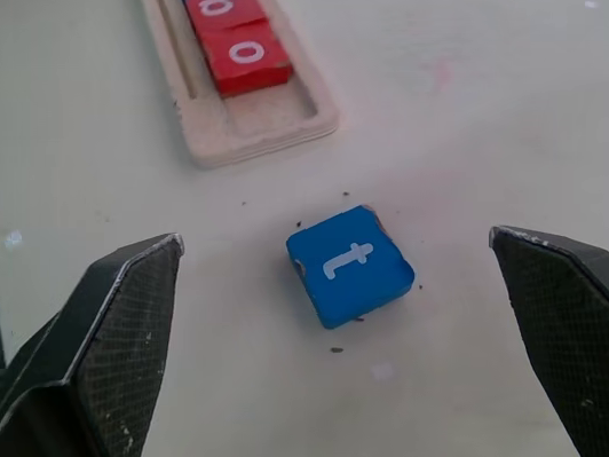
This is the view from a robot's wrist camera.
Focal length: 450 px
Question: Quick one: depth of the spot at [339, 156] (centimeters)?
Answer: 17.5 centimeters

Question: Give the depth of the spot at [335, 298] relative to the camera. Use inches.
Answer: 5.2 inches

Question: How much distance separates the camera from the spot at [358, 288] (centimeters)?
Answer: 13.4 centimeters

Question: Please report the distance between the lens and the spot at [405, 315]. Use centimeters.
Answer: 13.9 centimeters

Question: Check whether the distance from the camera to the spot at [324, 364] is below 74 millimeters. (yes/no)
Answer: no

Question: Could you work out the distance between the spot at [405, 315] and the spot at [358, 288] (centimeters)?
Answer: 1.8 centimeters

